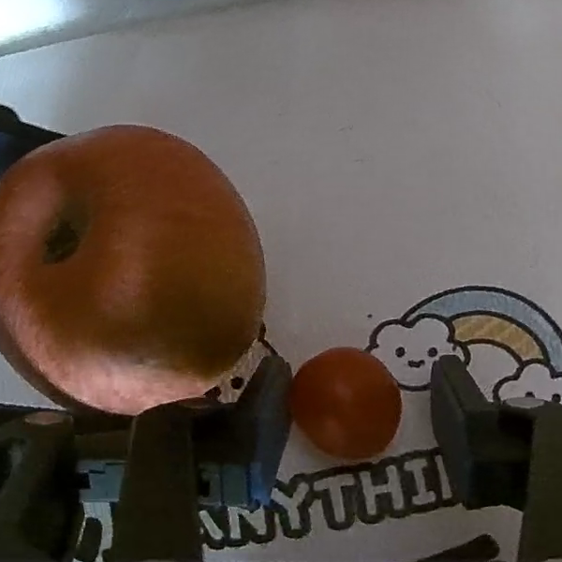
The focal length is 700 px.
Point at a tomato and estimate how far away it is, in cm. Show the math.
Pixel: (347, 402)
Endpoints: (345, 347), (345, 462)
Apparent span = 462 - 347 = 115 px
Physical span ≈ 2.7 cm
Distance = focal length · physical span / apparent span = 700 · 2.7 / 115 = 16.4 cm
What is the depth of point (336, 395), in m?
0.156
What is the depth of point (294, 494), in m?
0.152
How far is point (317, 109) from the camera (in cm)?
21.3
